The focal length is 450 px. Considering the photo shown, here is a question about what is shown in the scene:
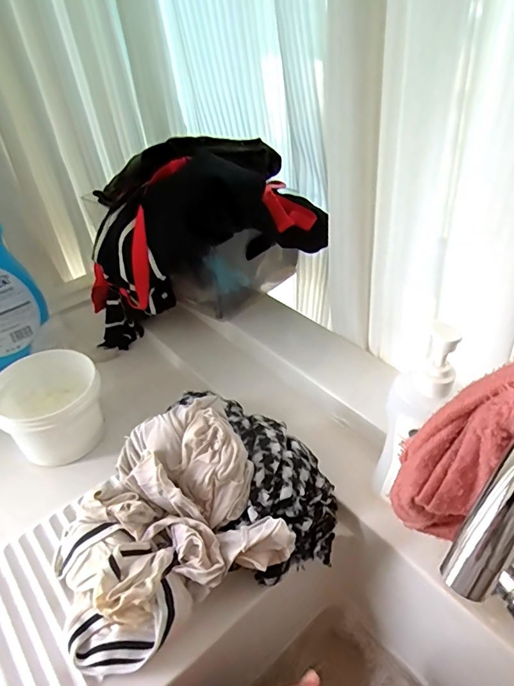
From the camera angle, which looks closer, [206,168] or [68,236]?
[206,168]

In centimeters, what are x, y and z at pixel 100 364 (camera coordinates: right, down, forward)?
(-24.3, 3.3, 69.9)

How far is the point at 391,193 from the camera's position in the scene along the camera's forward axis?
1.501ft

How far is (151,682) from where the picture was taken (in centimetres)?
39.2

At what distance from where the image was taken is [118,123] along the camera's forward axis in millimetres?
773

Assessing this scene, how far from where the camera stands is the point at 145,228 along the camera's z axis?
54.4cm

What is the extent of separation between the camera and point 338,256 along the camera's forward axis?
54.6 cm

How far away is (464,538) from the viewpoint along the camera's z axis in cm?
20.5

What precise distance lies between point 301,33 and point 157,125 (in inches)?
13.51

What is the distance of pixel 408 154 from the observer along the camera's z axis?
41.1 centimetres

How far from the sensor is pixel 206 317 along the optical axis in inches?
27.56

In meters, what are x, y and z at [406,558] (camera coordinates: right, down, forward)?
(0.151, 0.218, 0.455)

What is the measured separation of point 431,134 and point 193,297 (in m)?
0.421

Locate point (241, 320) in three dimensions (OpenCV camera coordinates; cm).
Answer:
(-2.3, -3.4, 69.5)

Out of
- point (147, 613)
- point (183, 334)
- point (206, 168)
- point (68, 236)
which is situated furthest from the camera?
point (68, 236)

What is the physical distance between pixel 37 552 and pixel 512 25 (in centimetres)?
63.5

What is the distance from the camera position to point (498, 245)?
0.402 metres

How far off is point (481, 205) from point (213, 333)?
0.418m

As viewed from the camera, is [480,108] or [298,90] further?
[298,90]

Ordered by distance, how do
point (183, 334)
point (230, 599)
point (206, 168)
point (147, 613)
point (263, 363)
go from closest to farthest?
point (147, 613)
point (230, 599)
point (206, 168)
point (263, 363)
point (183, 334)

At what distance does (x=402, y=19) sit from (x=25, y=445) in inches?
22.11

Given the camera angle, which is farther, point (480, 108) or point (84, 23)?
point (84, 23)

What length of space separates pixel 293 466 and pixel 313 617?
220mm
